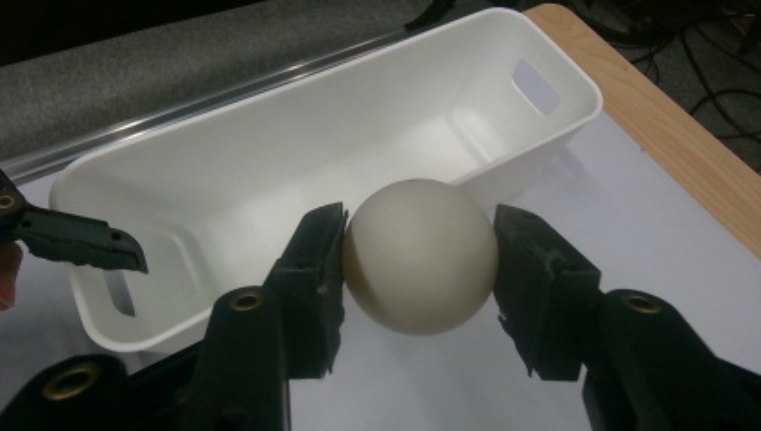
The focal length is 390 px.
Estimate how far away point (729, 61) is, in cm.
129.6
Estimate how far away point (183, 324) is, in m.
0.15
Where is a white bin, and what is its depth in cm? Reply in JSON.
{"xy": [454, 108], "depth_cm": 31.8}
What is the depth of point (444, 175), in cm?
30.0
